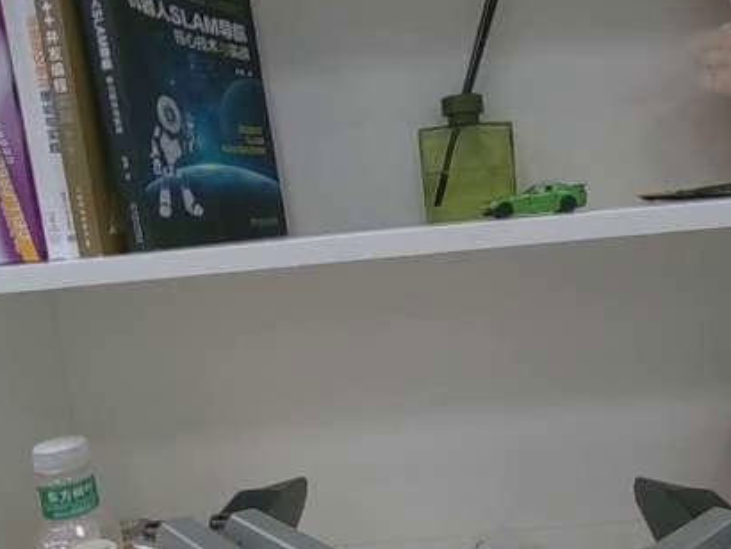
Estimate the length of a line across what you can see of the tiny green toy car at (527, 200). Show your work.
Physical size ≈ 7.5 cm
Edge pixels: (488, 204), (586, 195)
Size in pixels = √((586 - 488)² + (204 - 195)²) = 98 px
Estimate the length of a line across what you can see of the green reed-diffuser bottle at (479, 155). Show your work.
Physical size ≈ 8.7 cm
Edge pixels: (421, 160), (513, 153)
Size in pixels = √((513 - 421)² + (160 - 153)²) = 92 px
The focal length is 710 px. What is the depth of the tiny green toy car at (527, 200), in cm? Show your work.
Distance = focal length · physical size / size in pixels = 710 · 7.5 / 98 = 54.3 cm
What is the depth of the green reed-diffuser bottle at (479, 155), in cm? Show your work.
Distance = focal length · physical size / size in pixels = 710 · 8.7 / 92 = 67.1 cm
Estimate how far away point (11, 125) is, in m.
0.530
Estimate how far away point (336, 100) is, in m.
0.689
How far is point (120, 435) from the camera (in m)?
0.750
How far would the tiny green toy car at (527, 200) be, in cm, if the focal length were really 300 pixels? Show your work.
Distance = focal length · physical size / size in pixels = 300 · 7.5 / 98 = 23.0 cm
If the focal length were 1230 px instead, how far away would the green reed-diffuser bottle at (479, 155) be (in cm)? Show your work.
Distance = focal length · physical size / size in pixels = 1230 · 8.7 / 92 = 116.3 cm
